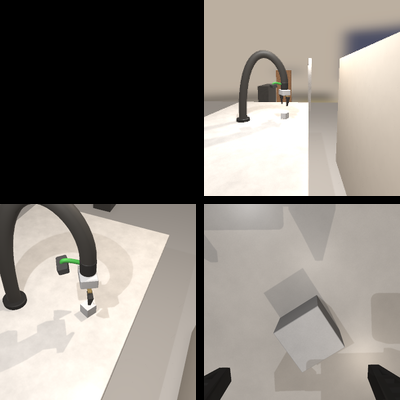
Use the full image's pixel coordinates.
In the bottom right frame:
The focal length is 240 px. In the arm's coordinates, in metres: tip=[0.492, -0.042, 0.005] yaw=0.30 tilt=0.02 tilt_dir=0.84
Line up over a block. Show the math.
Block: pixel (309, 334)
Going straight down, the gripper lands at: (303, 336)
Error right in the picture: about 0.005 m
Error up in the picture: about 0.002 m
Picture right, in the arm's axes = (cos(yaw), sin(yaw)) = (cos(0.30), sin(0.30)) = (0.955, 0.296)
Picture up, in the arm's axes = (-sin(yaw), cos(yaw)) = (-0.296, 0.955)
Move = error right * picture right + error up * picture up = 0.005 * (0.955, 0.296) + 0.002 * (-0.296, 0.955) = (0.004, 0.003) m
Target = tip + move = (0.492, -0.042) + (0.004, 0.003) = (0.496, -0.039) m
Distance to move = sqrt(0.004^2 + 0.003^2) = 0.005 m
Already lined up (within 0.02 m)? 0.005 < 0.02, so yes
